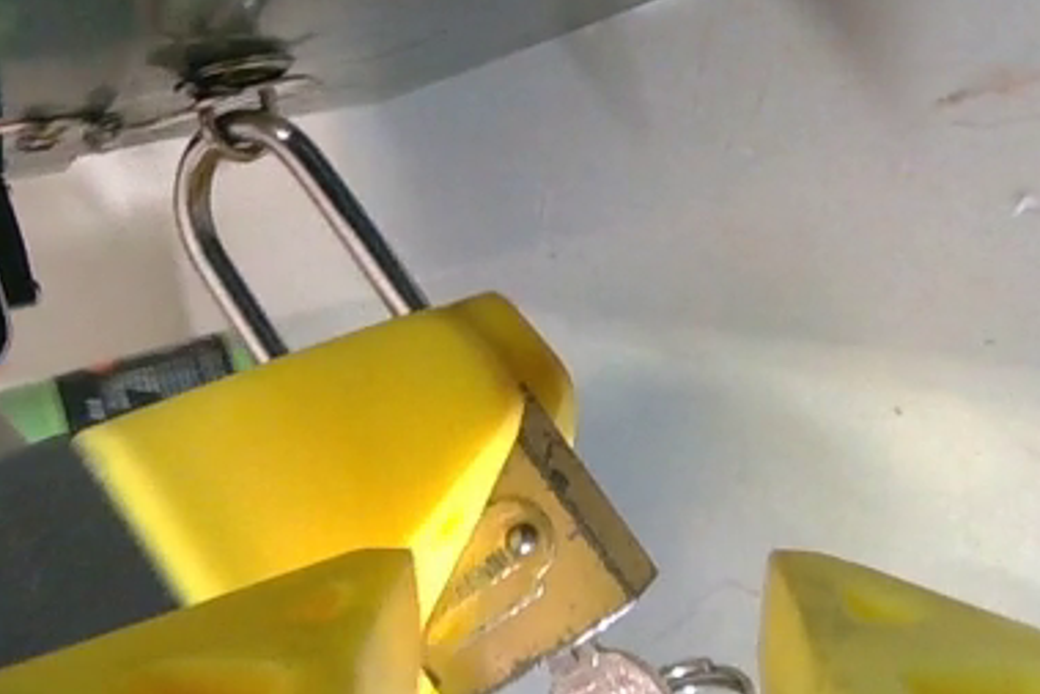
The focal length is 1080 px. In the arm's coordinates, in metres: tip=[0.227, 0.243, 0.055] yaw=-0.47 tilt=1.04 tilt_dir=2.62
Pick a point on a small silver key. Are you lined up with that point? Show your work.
Small silver key: at (599, 684)
Spot straight below the gripper: (958, 446)
Error right in the image ≈ -0.010 m
Error up in the image ≈ -0.022 m
Image right, in the arm's axes = (cos(yaw), sin(yaw)) = (cos(-0.47), sin(-0.47)) = (0.892, -0.453)
Image up, in the arm's axes = (-sin(yaw), cos(yaw)) = (0.453, 0.892)
Move = error right × image right + error up × image up = -0.010 × (0.892, -0.453) + (-0.022) × (0.453, 0.892) = (-0.019, -0.015) m
Target = tip + move = (0.227, 0.243) + (-0.019, -0.015) = (0.208, 0.228) m
Distance to move = √((-0.019)² + (-0.015)²) = 0.024 m
Lined up (within 0.02 m)? 0.024 ≥ 0.02, so no
